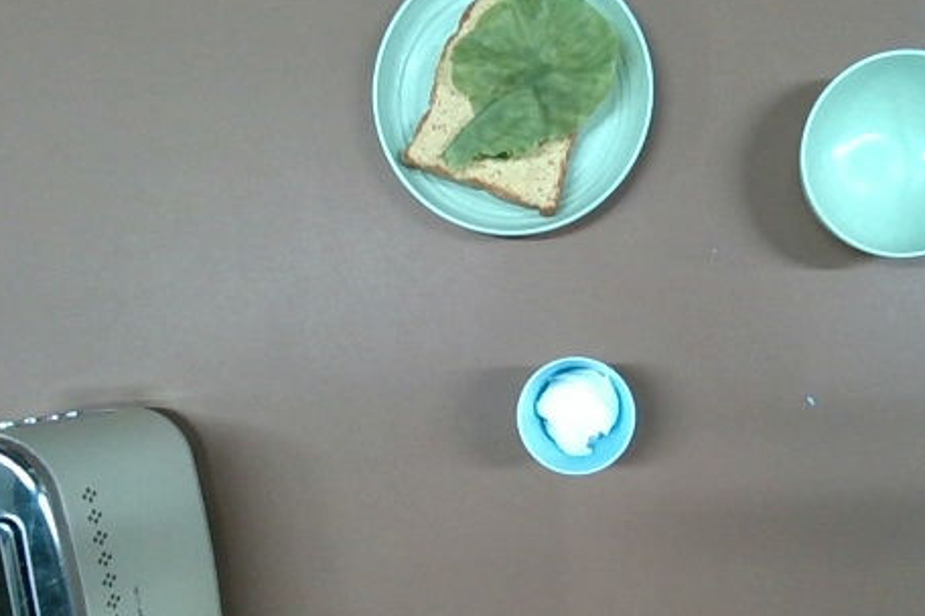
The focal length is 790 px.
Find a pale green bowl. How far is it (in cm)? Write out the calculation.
Position in the image: (903, 152)
Edges: (904, 49), (904, 258)
Span in the image = 258 - 49 = 209 px
Real span ≈ 13.8 cm
Distance = focal length * real span / span in the image = 790 * 13.8 / 209 = 52.2 cm
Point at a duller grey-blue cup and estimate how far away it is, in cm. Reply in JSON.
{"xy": [577, 414], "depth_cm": 56.4}
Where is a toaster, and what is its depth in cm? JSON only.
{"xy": [134, 556], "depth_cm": 50.6}
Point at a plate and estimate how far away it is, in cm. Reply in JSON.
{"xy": [414, 29], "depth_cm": 56.9}
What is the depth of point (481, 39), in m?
0.555
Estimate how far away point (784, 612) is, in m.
0.603
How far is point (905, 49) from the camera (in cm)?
52.0
